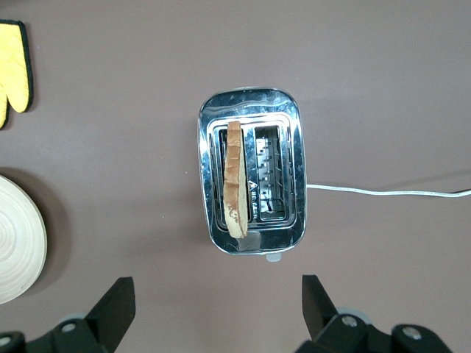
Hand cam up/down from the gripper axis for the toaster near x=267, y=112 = up
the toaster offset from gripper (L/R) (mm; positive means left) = -56
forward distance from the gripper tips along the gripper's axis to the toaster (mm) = 255
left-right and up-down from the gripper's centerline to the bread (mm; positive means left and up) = (-9, 23)
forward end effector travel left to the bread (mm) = 177
